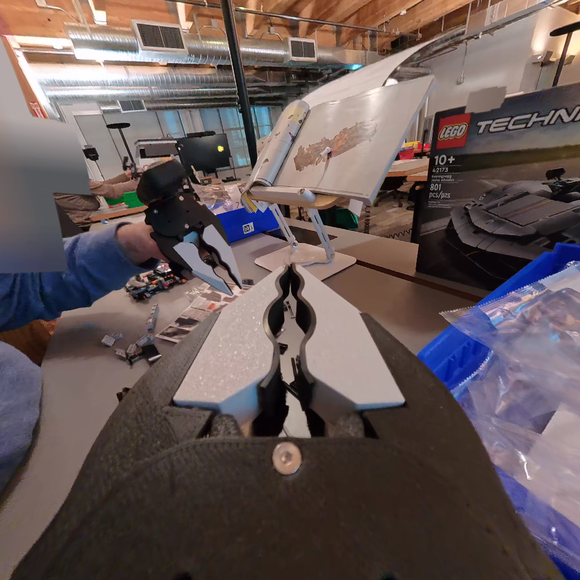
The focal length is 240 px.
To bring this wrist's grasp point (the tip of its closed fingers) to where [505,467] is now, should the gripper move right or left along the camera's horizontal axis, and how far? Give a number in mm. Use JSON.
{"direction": "right", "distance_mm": 129}

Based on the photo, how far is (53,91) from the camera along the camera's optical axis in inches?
170.83

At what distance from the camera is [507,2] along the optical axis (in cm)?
445.1

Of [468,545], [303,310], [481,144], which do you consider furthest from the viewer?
[481,144]

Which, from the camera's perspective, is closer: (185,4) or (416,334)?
(416,334)

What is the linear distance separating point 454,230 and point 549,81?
7.922m

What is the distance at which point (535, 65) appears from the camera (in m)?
4.871

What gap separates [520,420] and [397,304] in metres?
0.226

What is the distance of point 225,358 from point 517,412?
236 mm

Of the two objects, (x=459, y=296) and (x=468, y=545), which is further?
(x=459, y=296)

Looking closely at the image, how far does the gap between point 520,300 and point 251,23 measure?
6.558 m

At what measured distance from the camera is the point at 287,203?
19.31 inches

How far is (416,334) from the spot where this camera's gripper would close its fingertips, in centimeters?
26.0

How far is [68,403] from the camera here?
0.309m

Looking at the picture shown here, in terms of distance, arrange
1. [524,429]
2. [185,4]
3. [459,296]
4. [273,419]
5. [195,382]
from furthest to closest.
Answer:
[185,4]
[459,296]
[273,419]
[524,429]
[195,382]

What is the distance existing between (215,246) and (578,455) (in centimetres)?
38.2

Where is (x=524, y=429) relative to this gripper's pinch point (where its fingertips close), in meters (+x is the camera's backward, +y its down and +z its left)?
(-0.015, 0.111, -0.161)

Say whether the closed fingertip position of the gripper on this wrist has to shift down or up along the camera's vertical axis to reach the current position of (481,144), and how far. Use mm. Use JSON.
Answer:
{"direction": "up", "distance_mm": 183}

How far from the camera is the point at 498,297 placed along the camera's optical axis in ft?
0.724

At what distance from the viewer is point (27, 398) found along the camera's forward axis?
0.291 meters

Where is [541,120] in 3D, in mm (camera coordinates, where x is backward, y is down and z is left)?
(-281, -196, -290)

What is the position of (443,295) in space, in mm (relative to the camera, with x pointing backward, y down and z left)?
(-402, 10, -253)

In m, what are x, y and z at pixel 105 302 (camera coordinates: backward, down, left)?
(-0.548, 0.029, 0.415)

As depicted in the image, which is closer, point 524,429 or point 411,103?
point 524,429

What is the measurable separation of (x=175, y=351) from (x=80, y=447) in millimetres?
294

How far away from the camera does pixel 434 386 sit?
0.068m

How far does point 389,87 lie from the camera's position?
1.252ft
